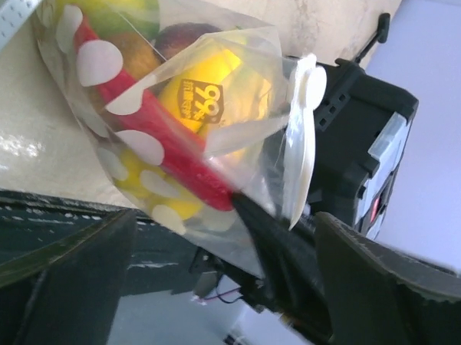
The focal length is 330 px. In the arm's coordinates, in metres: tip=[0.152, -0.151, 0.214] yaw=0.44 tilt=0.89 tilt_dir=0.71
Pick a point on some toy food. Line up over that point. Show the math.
Toy food: at (117, 3)
Where the gripper would land: (23, 91)
Offset right in the picture ≈ 0.047 m
Offset up in the picture ≈ 0.066 m
Picture right, in the arm's axes = (cos(yaw), sin(yaw)) = (cos(0.44), sin(0.44)) = (0.905, 0.426)
Picture up, in the arm's axes = (-sin(yaw), cos(yaw)) = (-0.426, 0.905)
Move = offset right * picture right + offset up * picture up = 0.047 * (0.905, 0.426) + 0.066 * (-0.426, 0.905) = (0.014, 0.080) m
Goal = tip + move = (0.152, -0.151) + (0.014, 0.080) = (0.166, -0.071) m
Distance to move = sqrt(0.014^2 + 0.080^2) = 0.081 m
Lined up to begin with (within 0.02 m)? 0.081 >= 0.02, so no
